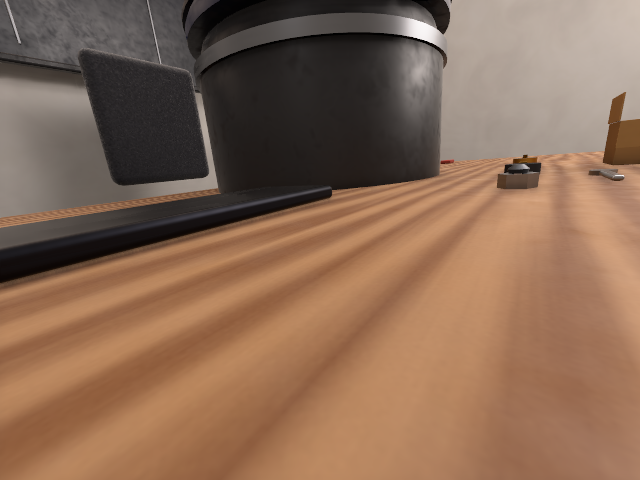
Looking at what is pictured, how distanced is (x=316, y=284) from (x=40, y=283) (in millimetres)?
172

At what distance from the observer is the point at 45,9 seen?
4.351ft

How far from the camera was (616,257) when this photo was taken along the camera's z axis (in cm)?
13.4

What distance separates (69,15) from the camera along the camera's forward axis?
1.395 meters

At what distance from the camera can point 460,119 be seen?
8.774ft

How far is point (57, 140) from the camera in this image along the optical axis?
1.498 m

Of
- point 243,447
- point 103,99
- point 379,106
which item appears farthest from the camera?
point 103,99

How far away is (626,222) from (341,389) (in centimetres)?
24.1

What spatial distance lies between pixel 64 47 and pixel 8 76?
0.291 metres

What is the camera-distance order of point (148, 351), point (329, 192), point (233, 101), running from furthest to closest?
point (233, 101) → point (329, 192) → point (148, 351)

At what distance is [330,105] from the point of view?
535 millimetres

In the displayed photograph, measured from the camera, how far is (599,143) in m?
2.167

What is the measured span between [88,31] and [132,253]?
1.990m

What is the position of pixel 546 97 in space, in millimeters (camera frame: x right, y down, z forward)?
(1877, -1181, 2277)

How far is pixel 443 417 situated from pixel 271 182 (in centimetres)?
57.8

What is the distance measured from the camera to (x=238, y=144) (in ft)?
2.014

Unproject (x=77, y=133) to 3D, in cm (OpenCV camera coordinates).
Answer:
(-137.8, -60.5, 156.1)

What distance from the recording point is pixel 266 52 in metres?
0.525

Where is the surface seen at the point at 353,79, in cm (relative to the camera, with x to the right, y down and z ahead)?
(6.4, -30.8, 52.7)

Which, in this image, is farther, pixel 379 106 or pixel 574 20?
pixel 574 20

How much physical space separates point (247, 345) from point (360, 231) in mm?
151

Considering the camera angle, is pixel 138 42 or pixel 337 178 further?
pixel 138 42

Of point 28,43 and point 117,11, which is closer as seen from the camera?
point 28,43
